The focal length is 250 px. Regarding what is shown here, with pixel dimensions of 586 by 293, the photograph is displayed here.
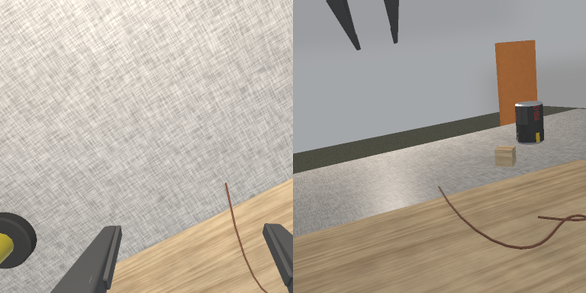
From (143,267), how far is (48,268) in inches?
6.38

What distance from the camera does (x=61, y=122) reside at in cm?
39.5

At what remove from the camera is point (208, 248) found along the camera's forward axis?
16.27 inches

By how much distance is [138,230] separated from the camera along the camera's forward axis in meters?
0.415

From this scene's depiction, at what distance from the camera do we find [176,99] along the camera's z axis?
38.2 centimetres

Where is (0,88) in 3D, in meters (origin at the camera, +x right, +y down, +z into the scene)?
(-0.201, -0.078, 0.392)

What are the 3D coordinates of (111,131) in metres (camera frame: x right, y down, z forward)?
(-0.051, -0.020, 0.393)

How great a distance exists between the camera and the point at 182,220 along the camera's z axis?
0.409 metres

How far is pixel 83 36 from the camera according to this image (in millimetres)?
376

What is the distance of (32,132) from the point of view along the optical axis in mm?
399

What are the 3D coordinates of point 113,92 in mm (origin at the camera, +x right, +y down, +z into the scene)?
(-45, -75, 385)

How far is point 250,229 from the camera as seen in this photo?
0.405 metres

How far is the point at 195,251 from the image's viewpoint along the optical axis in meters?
0.415

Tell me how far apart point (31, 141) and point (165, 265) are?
0.968 feet
